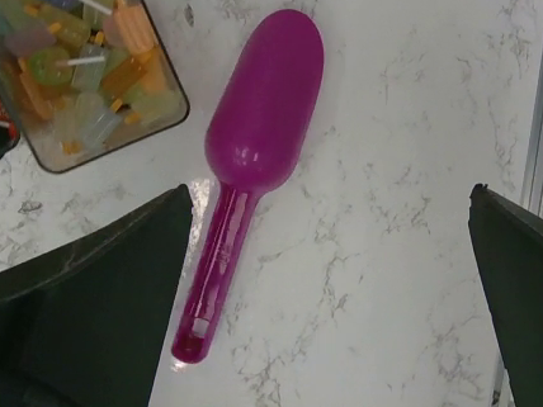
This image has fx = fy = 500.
Does the TCP fall short of the magenta plastic scoop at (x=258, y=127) after 5 inches along its heading? Answer yes or no.
Answer: No
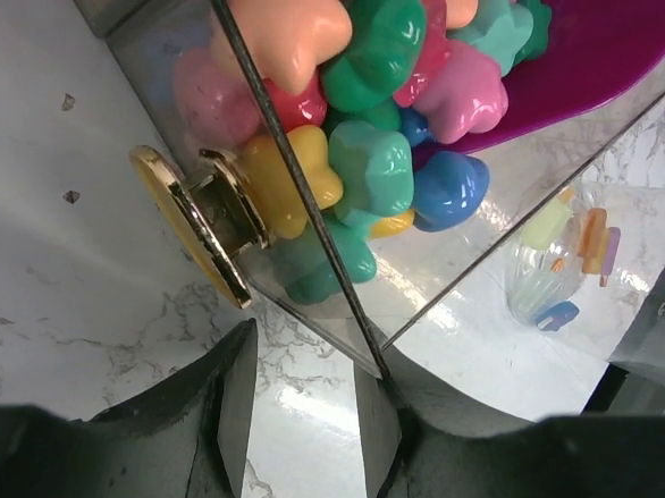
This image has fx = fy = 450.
Does the TCP fall short of the purple scoop after 1 inch along its heading? Answer yes or no.
Answer: Yes
